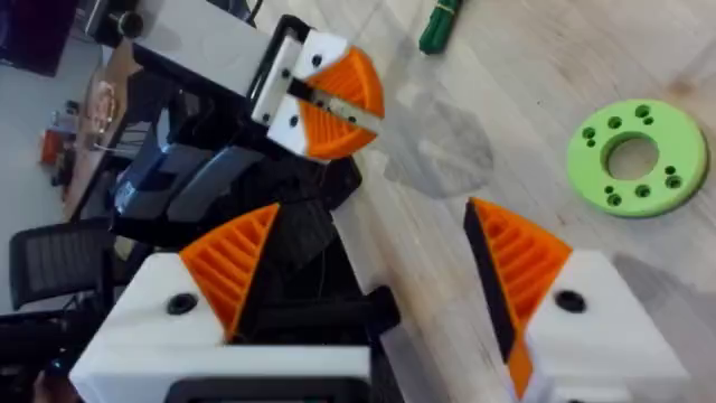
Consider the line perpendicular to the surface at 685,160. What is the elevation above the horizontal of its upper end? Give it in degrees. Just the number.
87
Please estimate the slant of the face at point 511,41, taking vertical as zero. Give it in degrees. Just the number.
90
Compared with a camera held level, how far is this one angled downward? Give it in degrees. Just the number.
45
